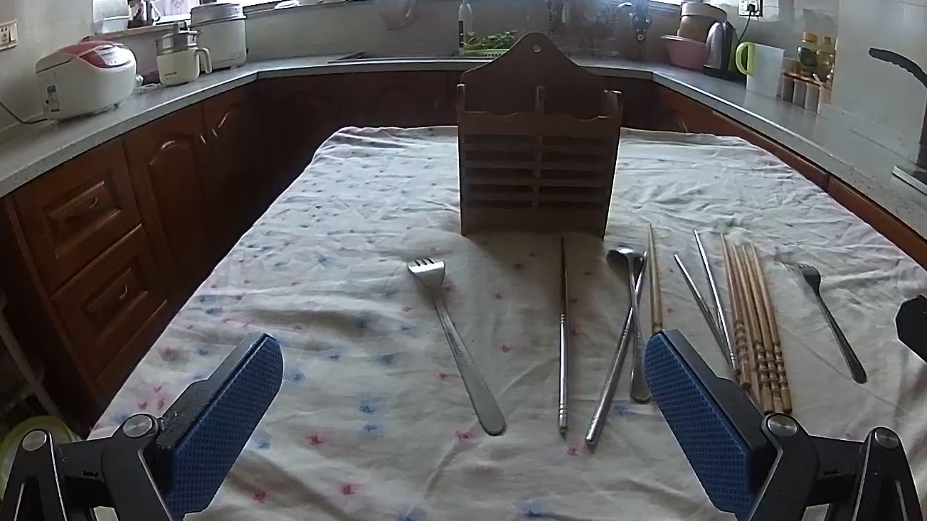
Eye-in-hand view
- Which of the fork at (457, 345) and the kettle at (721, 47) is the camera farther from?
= kettle
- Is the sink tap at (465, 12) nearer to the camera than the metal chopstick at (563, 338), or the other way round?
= metal chopstick
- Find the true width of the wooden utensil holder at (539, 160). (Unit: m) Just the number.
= 0.145
